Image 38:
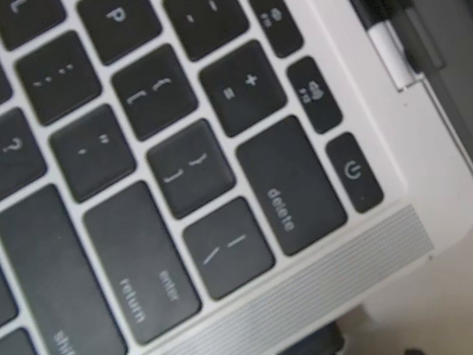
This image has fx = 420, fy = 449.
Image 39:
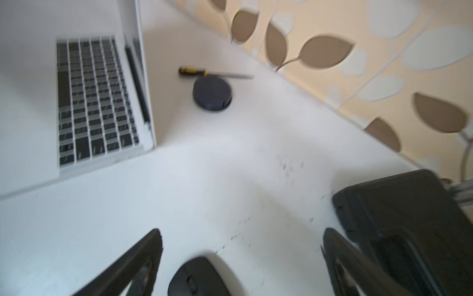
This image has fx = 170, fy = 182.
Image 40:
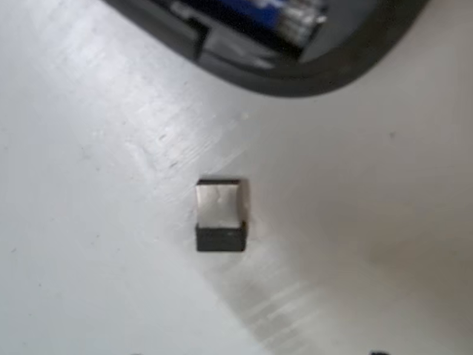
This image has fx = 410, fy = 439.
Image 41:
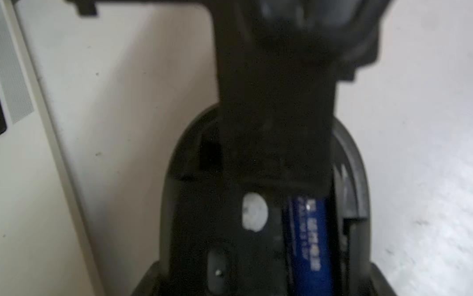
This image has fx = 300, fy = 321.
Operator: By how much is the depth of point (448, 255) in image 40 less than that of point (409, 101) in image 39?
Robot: 0.219 meters
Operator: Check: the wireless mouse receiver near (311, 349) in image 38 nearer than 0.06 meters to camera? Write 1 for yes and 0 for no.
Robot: 0
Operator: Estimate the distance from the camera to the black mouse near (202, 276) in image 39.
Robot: Around 0.206 meters
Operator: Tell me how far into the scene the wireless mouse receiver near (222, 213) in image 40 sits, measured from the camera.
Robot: Around 0.114 meters
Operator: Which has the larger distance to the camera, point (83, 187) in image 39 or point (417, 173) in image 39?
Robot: Point (417, 173) in image 39
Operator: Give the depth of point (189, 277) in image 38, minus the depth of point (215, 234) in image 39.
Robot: -0.136 meters
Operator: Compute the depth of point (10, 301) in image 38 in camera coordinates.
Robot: Around 0.112 meters
